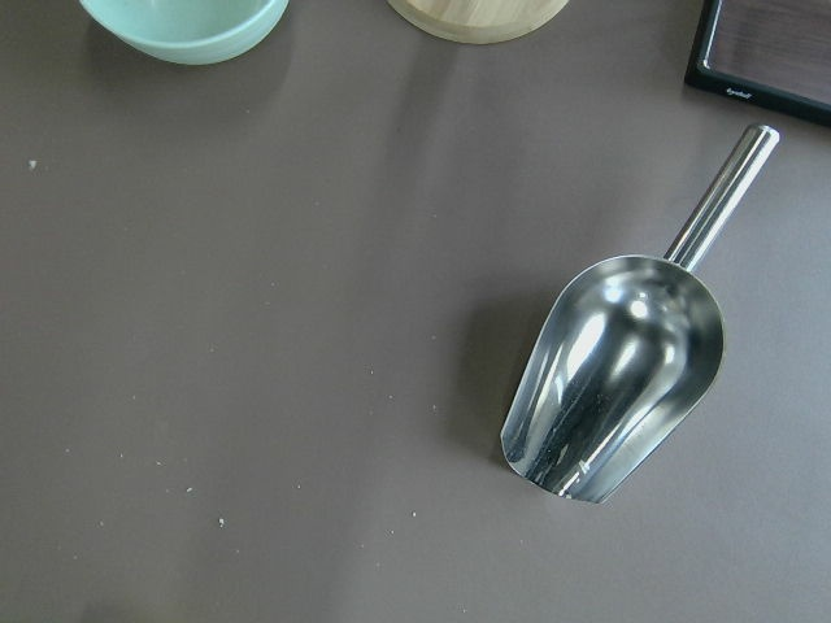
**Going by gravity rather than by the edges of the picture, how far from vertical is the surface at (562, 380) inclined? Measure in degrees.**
71°

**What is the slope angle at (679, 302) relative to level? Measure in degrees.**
54°

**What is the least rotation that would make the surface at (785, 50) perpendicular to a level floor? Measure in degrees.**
90°

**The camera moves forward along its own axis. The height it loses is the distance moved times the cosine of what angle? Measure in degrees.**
8°

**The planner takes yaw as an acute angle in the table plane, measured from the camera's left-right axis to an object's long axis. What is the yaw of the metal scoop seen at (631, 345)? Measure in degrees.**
64°

